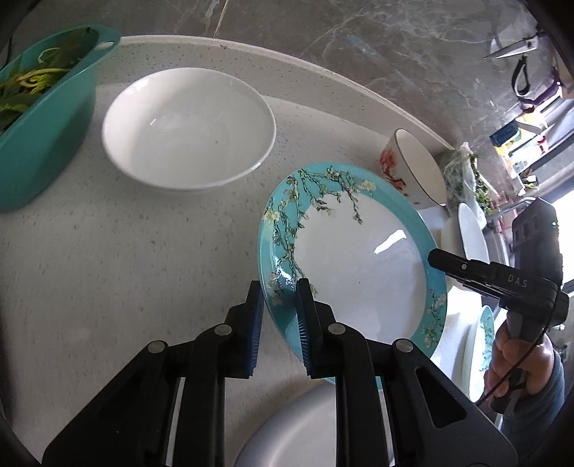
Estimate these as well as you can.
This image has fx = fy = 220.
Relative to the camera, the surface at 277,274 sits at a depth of 13.3 cm.
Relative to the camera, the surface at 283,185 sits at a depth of 15.3 cm.
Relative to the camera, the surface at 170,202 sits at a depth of 15.2 cm.
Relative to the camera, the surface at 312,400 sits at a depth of 13.9 cm.
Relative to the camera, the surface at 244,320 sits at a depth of 8.6 cm.
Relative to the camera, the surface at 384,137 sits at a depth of 31.5 cm.
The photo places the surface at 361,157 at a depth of 26.7 cm.
